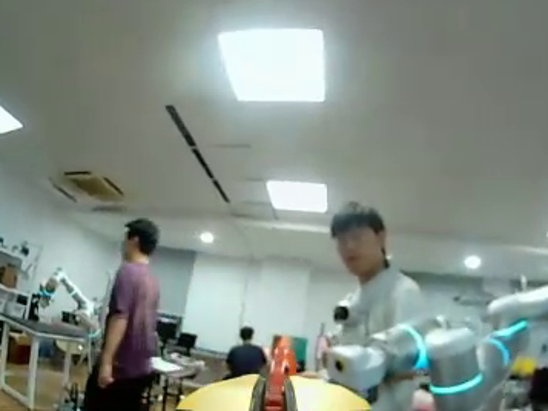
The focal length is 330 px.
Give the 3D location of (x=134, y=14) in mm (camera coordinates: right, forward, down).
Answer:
(-828, 1579, -1168)

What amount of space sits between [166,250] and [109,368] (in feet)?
15.28

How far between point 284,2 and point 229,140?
1.46 meters

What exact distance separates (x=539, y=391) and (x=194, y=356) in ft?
16.24

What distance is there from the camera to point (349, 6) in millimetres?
1460

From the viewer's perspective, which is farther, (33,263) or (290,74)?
(33,263)

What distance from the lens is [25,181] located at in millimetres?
3949

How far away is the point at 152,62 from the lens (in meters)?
1.97

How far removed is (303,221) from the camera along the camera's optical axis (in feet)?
13.52

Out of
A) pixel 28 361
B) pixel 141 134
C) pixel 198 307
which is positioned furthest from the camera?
pixel 198 307

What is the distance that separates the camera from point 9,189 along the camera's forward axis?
3717mm

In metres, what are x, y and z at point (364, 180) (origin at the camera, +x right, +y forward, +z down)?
(0.877, 3.081, -0.256)

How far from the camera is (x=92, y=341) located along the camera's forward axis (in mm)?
2399

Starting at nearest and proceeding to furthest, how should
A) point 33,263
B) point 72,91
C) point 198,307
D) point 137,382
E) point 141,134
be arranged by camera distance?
point 137,382
point 72,91
point 141,134
point 33,263
point 198,307

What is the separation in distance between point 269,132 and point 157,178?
1.62m

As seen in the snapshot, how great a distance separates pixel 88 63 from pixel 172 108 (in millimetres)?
779

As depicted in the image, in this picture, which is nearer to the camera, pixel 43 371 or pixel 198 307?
pixel 43 371

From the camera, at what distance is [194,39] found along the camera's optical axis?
1.78 meters

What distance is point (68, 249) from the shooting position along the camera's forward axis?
4838 millimetres

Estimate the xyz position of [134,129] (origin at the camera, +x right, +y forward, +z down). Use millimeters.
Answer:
(-1262, 2717, -713)

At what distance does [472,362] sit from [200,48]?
6.748ft

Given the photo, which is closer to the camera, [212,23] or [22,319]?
[212,23]

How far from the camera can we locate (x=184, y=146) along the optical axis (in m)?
2.92
